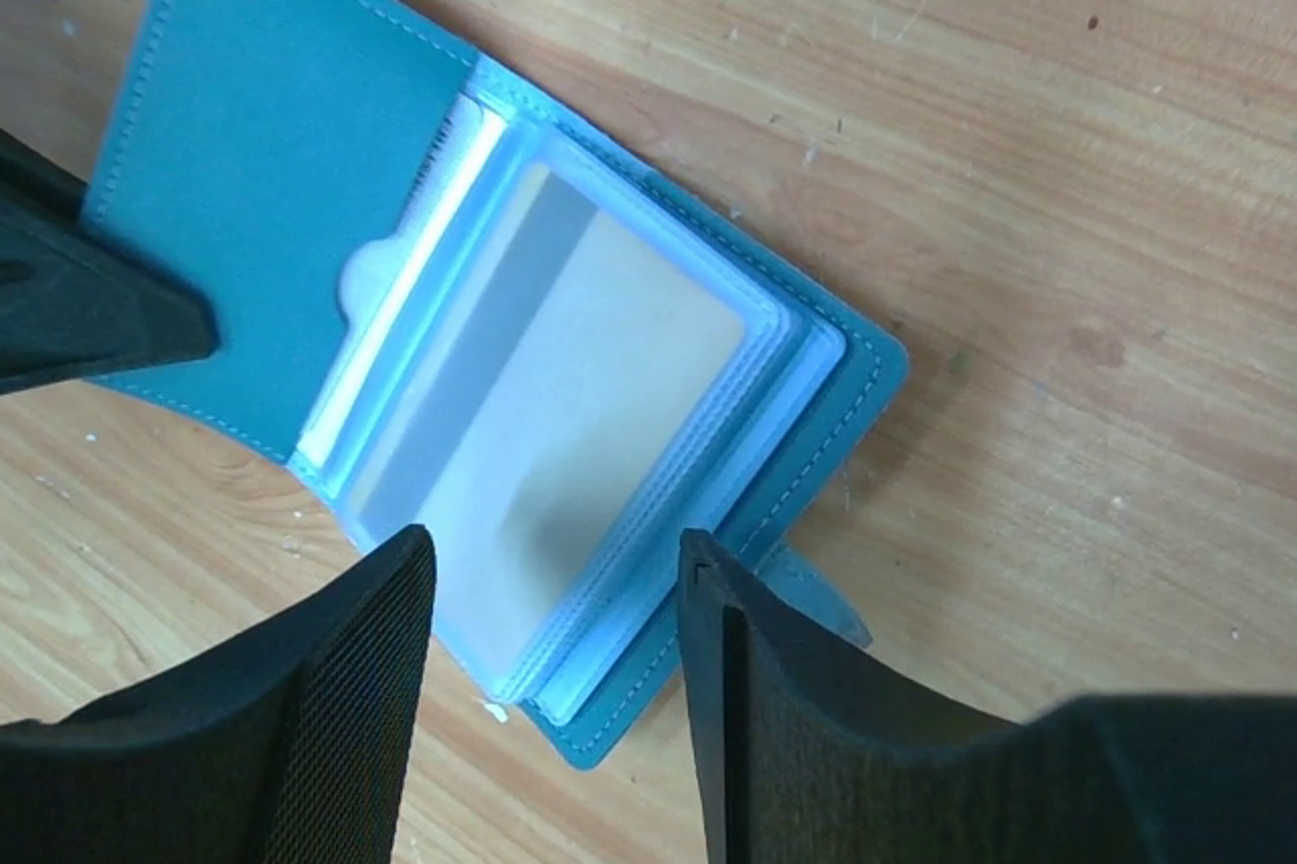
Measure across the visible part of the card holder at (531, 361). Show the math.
True size ≈ 14.9 cm
Edges: (118, 108), (747, 561)
Size in the image = √((747 − 118)² + (561 − 108)²) = 775 px
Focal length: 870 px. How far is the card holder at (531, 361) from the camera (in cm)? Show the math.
Depth = focal length × true size ÷ size in the image = 870 × 14.9 ÷ 775 = 16.7 cm
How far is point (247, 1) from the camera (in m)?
0.162
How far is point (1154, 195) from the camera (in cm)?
13.3
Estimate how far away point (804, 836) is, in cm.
6.3
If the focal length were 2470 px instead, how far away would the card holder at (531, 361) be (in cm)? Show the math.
Depth = focal length × true size ÷ size in the image = 2470 × 14.9 ÷ 775 = 47.5 cm
